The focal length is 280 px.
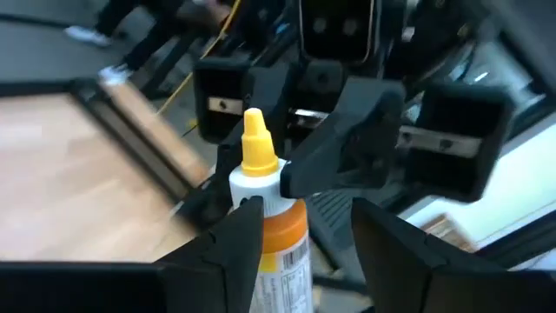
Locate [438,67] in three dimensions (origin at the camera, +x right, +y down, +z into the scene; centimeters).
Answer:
(11.7, -6.8, 20.6)

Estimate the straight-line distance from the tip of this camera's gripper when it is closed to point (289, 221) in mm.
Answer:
13

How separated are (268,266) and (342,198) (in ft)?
3.323

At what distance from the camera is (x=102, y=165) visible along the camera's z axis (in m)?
0.501

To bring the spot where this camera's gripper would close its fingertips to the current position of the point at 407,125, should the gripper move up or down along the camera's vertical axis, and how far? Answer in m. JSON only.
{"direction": "up", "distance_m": 0.037}

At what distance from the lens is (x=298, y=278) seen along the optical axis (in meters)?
0.130

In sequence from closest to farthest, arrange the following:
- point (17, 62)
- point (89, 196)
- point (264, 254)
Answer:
point (264, 254)
point (89, 196)
point (17, 62)

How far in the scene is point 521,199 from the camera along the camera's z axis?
245.9 centimetres

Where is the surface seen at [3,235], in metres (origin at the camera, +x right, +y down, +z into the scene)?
(-0.333, 0.091, 0.335)

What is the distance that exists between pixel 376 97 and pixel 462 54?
0.370 feet

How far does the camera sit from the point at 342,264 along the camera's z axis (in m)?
0.774

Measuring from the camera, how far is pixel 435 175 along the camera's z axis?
0.159m

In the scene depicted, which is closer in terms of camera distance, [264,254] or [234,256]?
[234,256]

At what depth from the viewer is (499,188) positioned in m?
2.545

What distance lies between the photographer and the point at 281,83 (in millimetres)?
165

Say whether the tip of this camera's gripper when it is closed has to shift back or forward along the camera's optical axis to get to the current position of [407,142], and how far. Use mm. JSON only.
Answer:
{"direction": "forward", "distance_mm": 43}

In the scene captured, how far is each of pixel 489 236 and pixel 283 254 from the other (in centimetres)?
320.6

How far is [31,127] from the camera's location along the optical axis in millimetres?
449

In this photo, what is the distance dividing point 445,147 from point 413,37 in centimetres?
10.2

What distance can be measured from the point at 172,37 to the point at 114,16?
452mm

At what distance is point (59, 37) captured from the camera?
6.419 feet

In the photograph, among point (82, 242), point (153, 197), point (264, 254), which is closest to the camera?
point (264, 254)

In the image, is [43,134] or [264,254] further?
[43,134]

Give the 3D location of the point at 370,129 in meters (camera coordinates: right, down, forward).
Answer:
(0.044, -0.015, 0.139)

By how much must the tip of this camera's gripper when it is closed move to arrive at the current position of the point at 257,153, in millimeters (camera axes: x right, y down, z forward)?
(-19, -22, 6)

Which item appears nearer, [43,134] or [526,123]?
[43,134]

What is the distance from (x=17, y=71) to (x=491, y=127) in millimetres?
2129
